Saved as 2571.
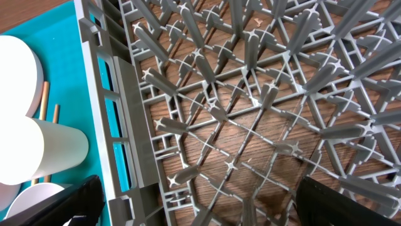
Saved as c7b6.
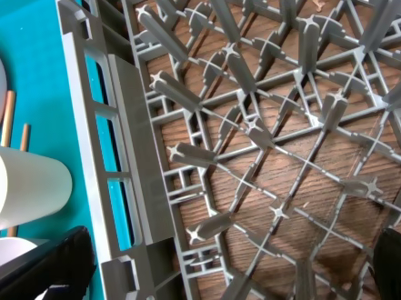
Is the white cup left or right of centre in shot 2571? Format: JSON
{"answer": "left"}
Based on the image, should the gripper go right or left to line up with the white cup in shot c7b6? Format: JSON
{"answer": "left"}
